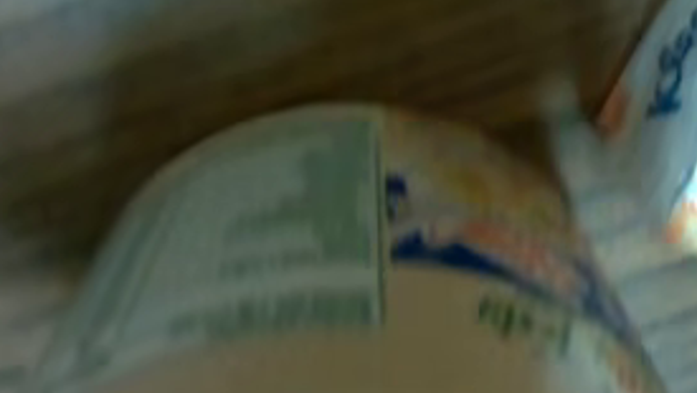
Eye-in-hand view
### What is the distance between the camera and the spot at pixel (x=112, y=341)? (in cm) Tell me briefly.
Roughly 7.2 cm.

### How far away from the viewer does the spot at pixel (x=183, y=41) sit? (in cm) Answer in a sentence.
The camera is 10.1 cm from the spot at pixel (x=183, y=41).

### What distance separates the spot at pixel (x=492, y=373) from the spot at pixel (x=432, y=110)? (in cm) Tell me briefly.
About 5.0 cm apart.

